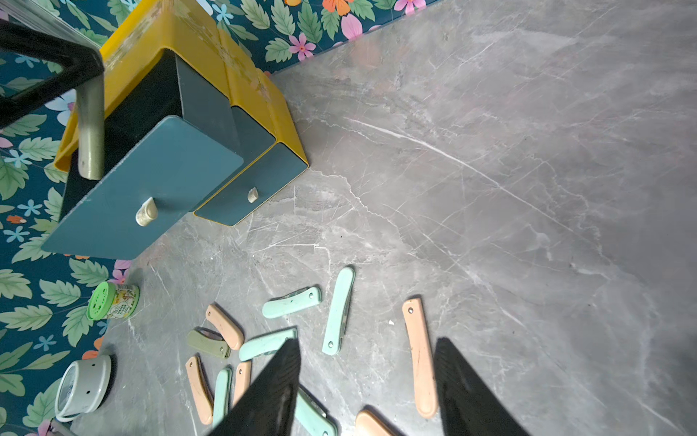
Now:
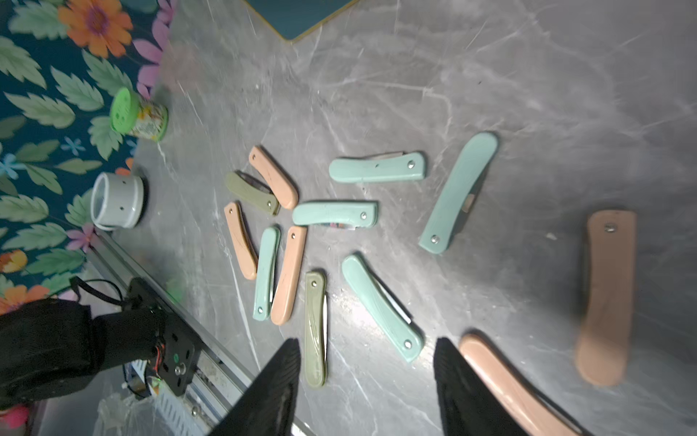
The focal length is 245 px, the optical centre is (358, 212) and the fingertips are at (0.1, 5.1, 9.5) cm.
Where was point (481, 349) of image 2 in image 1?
[368, 419]
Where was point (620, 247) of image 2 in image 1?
[417, 321]
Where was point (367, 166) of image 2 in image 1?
[286, 302]
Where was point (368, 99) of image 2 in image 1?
[284, 256]
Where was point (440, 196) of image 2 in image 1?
[329, 313]
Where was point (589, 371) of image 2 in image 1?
[423, 408]
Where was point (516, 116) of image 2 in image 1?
[361, 253]
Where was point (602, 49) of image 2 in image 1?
[390, 212]
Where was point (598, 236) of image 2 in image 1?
[407, 317]
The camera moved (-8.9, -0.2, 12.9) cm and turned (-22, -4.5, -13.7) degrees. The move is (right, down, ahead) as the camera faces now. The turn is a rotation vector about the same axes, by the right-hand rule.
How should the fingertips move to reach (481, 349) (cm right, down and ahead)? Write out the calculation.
Match in image 1: (368, 419)
Lens distortion: small
With the camera's turn undone = (368, 419) rotated by (22, 4.5, 13.7) degrees = (354, 292)
Parallax in x = 354 - 481 = -127 px
Pixels from centre = 354 - 358 = -4 px
Depth = (focal length * move right - pixels from centre * move ahead) / parallax = (245 * (-8.9) - (-4) * 12.9) / (-127) = (-2180.5 - (-51.6)) / (-127) = -2128.9 / (-127) = 16.8 cm
Right of the camera ~ 8.4 cm
Down from the camera ~ 8.8 cm
From the fingertips = (right, down, depth) - fingertips = (8.4, 8.8, 16.8) - (0.1, 5.1, 9.5) = (8.3, 3.7, 7.3) cm
Between the fingers? no
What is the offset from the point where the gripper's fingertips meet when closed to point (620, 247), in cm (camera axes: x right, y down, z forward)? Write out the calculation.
Match in image 1: (417, 321)
Lens distortion: small
With the camera's turn undone = (417, 321) rotated by (22, 4.5, 13.7) degrees = (416, 234)
Parallax in x = 416 - 620 = -204 px
Pixels from centre = 416 - 358 = 58 px
Depth = (focal length * move right - pixels from centre * move ahead) / parallax = (245 * (-8.9) - 58 * 12.9) / (-204) = (-2180.5 - 748.2) / (-204) = -2928.7 / (-204) = 14.4 cm
Right of the camera = (x - centre x) * depth / focal length = (620 - 358) * 14.4 / 245 = 15.4 cm
Down from the camera = (y - centre y) * depth / focal length = (247 - 212) * 14.4 / 245 = 2.1 cm
From the fingertips = (right, down, depth) - fingertips = (15.4, 2.1, 14.4) - (0.1, 5.1, 9.5) = (15.3, -3.0, 4.9) cm
Between the fingers? no
